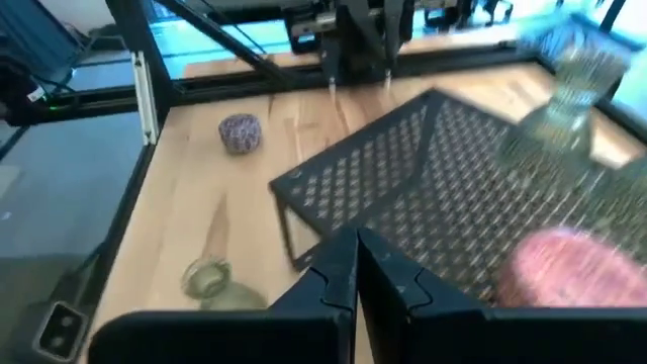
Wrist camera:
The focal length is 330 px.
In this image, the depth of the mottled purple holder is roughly 489 millimeters.
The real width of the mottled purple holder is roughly 60 millimeters.
